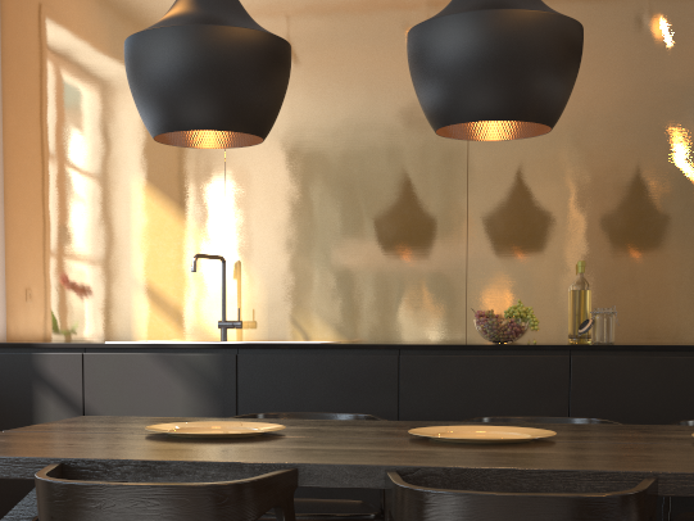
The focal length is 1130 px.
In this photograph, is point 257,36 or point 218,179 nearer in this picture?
point 257,36

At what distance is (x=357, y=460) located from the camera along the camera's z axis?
7.44 feet

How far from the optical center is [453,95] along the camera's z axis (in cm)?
263

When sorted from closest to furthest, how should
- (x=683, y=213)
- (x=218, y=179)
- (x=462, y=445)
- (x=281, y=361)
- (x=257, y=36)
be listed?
(x=462, y=445) < (x=257, y=36) < (x=281, y=361) < (x=683, y=213) < (x=218, y=179)

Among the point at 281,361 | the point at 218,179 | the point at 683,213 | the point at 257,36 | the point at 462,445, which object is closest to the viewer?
the point at 462,445

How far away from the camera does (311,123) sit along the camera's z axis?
509cm

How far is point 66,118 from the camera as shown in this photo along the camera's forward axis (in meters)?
5.27

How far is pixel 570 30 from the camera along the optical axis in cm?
264

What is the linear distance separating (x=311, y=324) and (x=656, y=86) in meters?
1.75

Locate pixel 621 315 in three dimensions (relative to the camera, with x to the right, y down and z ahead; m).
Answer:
(1.16, 0.23, 4.82)

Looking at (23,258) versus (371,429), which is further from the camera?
(23,258)

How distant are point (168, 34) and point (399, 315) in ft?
8.15

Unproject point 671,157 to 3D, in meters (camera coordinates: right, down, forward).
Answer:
(1.34, -0.42, 4.83)

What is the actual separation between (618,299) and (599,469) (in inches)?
110

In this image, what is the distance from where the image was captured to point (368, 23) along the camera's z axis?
200 inches

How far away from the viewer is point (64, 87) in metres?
5.28

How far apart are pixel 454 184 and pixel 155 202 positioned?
134 centimetres

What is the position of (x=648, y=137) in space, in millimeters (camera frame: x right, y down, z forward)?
(1251, -500, 4852)

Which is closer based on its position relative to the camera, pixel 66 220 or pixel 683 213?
pixel 683 213

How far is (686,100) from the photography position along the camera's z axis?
483cm

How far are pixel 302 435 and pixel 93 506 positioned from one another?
34.9 inches

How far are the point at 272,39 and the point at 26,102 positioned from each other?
2.86 metres

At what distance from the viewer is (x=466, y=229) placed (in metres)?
4.95
